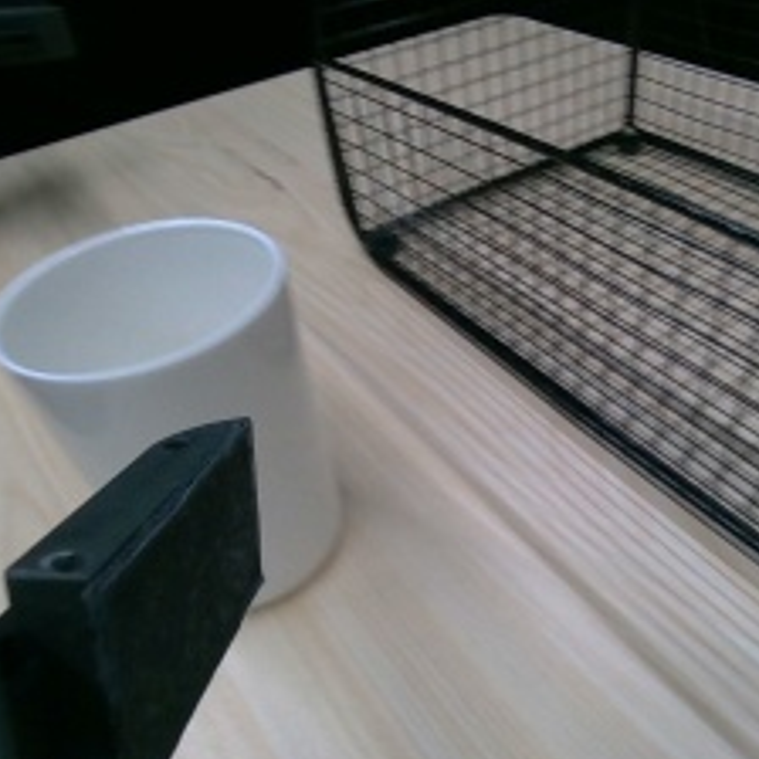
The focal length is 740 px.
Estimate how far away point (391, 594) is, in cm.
23.4
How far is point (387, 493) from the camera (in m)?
0.27
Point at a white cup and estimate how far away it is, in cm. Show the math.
Location: (137, 330)
Edges: (87, 240), (330, 549)
Span in the image = sqrt((330 - 87)^2 + (549 - 240)^2) = 393 px
True span ≈ 11.6 cm
Depth = focal length * true span / span in the image = 740 * 11.6 / 393 = 21.8 cm
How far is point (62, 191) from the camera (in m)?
0.48
